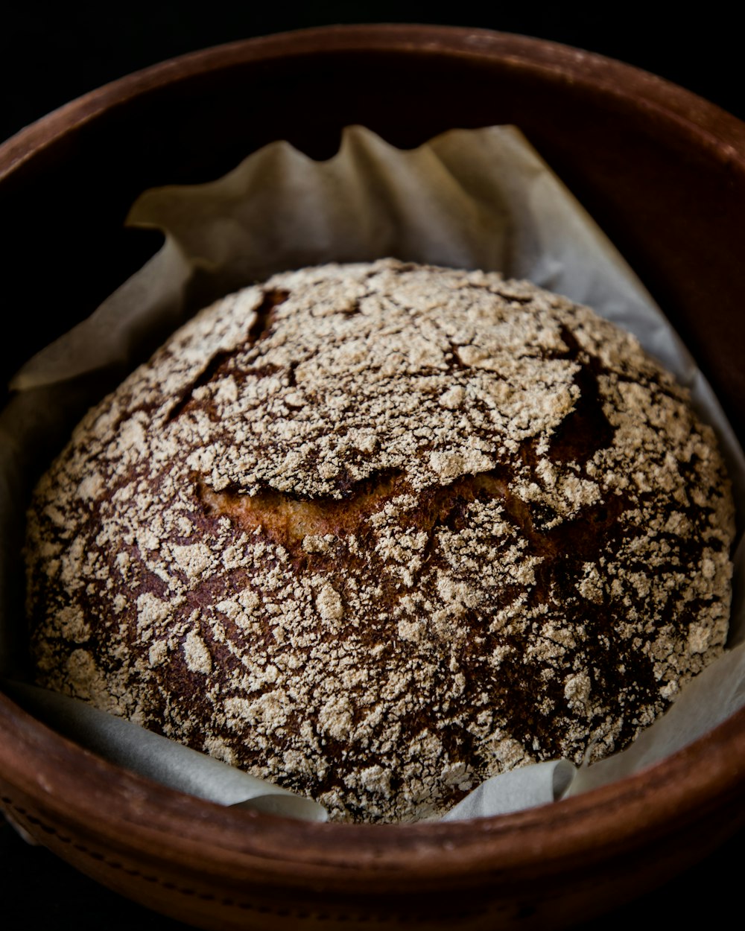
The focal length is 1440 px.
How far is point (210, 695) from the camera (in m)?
0.426
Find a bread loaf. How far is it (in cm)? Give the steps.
Pixel: (384, 539)
Opposite edges: (27, 555), (731, 517)
Apparent span = sqrt((731 - 27)^2 + (555 - 517)^2) = 705 px
True span: about 21.5 cm
Depth = focal length * true span / apparent span = 1440 * 21.5 / 705 = 43.9 cm
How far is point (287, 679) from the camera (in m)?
0.421
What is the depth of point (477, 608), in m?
0.422
